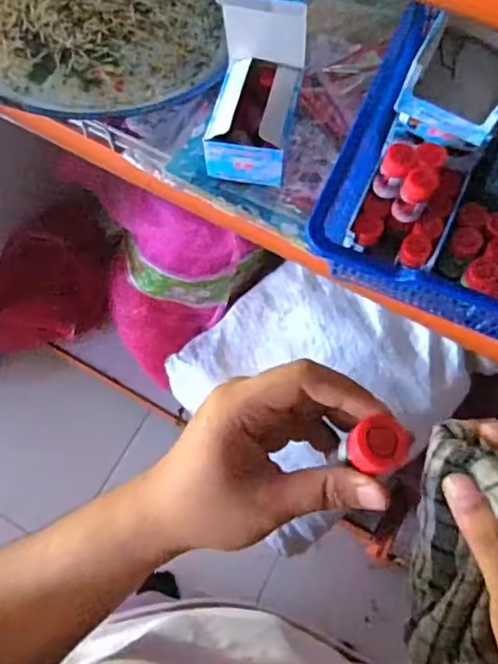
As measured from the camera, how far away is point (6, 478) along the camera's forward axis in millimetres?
1391

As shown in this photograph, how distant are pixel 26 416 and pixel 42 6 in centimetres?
96.8

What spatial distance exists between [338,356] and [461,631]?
0.65 m

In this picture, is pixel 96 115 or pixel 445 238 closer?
pixel 445 238

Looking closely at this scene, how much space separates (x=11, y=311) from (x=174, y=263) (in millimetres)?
496

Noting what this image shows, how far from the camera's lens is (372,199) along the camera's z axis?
522mm

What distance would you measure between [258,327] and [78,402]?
639mm

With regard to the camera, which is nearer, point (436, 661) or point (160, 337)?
point (436, 661)

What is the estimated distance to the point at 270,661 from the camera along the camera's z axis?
14.45 inches

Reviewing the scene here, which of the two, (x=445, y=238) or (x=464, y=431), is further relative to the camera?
(x=445, y=238)

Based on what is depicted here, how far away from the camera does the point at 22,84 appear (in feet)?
2.05

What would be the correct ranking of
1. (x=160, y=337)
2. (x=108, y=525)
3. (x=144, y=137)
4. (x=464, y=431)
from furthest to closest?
(x=160, y=337) → (x=144, y=137) → (x=108, y=525) → (x=464, y=431)

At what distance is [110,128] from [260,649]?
0.50 m

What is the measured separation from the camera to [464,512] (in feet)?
0.85

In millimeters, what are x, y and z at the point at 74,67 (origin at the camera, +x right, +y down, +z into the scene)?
(-191, -290, 632)

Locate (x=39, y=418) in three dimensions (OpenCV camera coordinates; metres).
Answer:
(-0.490, 0.200, 1.407)

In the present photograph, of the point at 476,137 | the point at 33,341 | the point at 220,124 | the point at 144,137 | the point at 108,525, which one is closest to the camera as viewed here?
the point at 108,525

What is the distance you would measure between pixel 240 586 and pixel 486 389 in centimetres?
63.2

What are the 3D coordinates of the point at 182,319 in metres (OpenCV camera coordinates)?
(-0.123, -0.023, 1.099)

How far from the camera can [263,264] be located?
105.6 centimetres

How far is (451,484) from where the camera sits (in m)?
0.26

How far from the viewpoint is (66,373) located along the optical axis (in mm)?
1413

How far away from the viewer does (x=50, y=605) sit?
0.32 meters
